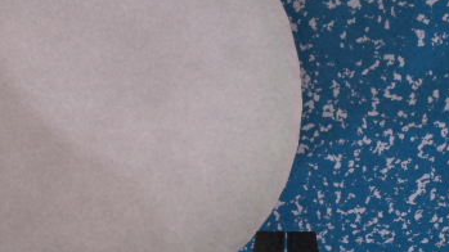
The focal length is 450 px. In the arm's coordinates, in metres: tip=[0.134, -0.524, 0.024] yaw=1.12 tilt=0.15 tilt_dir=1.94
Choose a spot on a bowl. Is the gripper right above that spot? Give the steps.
Bowl: pixel (79, 112)
Spot straight below the gripper: (276, 192)
Gap right in the picture ≈ -0.082 m
Gap up in the picture ≈ 0.043 m
Picture right, in the arm's axes = (cos(yaw), sin(yaw)) = (cos(1.12), sin(1.12)) = (0.436, 0.900)
Picture up, in the arm's axes = (-sin(yaw), cos(yaw)) = (-0.900, 0.436)
Move = gap right × picture right + gap up × picture up = -0.082 × (0.436, 0.900) + 0.043 × (-0.900, 0.436) = (-0.074, -0.055) m
Target = tip + move = (0.134, -0.524) + (-0.074, -0.055) = (0.060, -0.579) m
Distance to move = √((-0.074)² + (-0.055)²) = 0.092 m
Lined up (within 0.02 m)? 0.092 ≥ 0.02, so no
